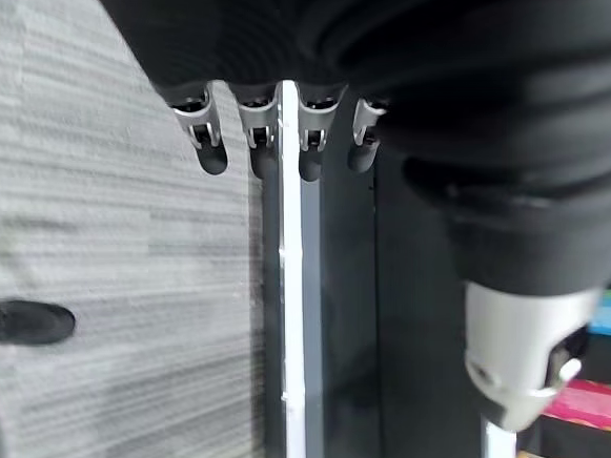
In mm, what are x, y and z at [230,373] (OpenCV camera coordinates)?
(-174, 337, 747)

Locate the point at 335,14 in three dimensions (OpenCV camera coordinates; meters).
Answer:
(0.004, -0.031, 0.050)

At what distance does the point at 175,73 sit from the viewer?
79 millimetres

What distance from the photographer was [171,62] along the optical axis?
75 millimetres

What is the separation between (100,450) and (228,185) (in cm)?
56.7

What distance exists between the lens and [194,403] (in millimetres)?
682

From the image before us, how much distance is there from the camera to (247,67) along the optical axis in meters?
0.08

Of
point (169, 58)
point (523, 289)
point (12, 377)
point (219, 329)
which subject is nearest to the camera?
point (523, 289)

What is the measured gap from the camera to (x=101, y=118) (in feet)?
1.99

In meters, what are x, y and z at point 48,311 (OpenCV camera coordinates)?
(-0.414, 0.134, 0.527)

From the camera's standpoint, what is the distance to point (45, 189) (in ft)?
1.79

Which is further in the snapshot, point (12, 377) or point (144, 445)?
point (144, 445)

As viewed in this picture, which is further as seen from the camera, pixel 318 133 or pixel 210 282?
pixel 210 282

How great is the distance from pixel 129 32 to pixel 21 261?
61.9 cm

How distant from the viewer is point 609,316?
1.408ft

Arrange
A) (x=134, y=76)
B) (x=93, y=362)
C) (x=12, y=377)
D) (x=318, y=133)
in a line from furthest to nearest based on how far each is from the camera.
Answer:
(x=134, y=76), (x=93, y=362), (x=12, y=377), (x=318, y=133)

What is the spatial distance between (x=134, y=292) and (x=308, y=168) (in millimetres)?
565

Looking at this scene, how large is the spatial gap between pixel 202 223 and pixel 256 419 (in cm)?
49.7

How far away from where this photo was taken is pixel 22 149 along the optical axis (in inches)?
20.88

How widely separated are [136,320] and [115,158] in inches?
12.09

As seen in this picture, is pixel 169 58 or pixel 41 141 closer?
pixel 169 58

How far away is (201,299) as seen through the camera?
0.71 meters

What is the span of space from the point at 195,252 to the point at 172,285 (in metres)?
0.08
